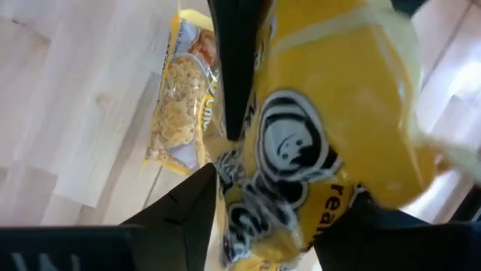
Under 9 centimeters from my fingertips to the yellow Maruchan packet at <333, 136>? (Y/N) Y
